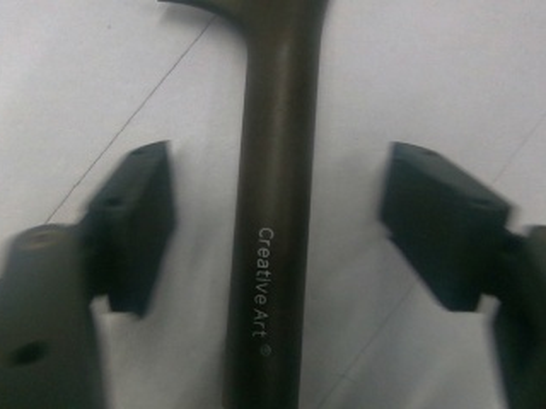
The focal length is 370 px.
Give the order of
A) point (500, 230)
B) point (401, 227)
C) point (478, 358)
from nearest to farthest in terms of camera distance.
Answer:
point (500, 230), point (401, 227), point (478, 358)

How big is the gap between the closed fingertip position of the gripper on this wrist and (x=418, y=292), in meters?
0.052

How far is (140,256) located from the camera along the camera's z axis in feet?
0.236

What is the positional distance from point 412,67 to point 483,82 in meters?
0.021

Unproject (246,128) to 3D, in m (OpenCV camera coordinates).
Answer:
(-0.007, -0.020, 0.095)

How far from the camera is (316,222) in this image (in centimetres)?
10.6

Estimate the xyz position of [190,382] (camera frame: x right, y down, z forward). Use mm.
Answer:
(-23, 50, 103)

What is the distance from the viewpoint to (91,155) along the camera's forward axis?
10.2cm

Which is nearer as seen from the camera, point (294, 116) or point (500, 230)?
point (500, 230)

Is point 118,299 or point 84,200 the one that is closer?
point 118,299

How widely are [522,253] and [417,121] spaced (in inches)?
2.12

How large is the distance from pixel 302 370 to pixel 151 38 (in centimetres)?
10.4

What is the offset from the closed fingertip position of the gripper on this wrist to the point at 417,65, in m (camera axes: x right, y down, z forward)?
(0.042, -0.036, 0.001)

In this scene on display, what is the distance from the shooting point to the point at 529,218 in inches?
4.34

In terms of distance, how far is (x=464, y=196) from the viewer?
0.228ft

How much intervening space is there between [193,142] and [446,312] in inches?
3.44

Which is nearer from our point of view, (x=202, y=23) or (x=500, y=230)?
(x=500, y=230)

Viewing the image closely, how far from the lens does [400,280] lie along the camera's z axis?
108 millimetres

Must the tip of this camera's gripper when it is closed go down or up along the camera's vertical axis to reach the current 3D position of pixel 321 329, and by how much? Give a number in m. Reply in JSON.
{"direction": "down", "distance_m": 0.040}

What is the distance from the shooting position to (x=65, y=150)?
102 mm

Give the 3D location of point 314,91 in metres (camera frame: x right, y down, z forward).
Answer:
(0.011, -0.030, 0.098)

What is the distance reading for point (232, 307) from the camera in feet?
0.295

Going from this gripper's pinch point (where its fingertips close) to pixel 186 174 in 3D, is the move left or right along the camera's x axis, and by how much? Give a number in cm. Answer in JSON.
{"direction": "left", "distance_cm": 2.4}

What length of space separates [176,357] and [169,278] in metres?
0.022

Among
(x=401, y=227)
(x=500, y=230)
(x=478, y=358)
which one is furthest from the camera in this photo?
(x=478, y=358)

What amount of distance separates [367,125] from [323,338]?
0.062 metres

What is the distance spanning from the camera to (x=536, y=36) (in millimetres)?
111
